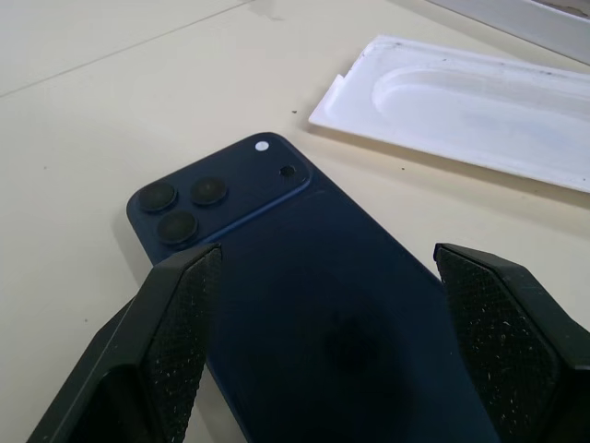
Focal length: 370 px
For pixel [351, 161] versus pixel [108, 351], closer to the camera is pixel [108, 351].
The range from the camera to pixel [518, 222] is 5.9 in.
Seen from the camera, pixel [370, 98] lies at a depth of 8.0 in.
Seen from the camera, of pixel [183, 196] and pixel [322, 134] the further one is pixel [322, 134].
Pixel [132, 262] is at a depth of 6.0 in.
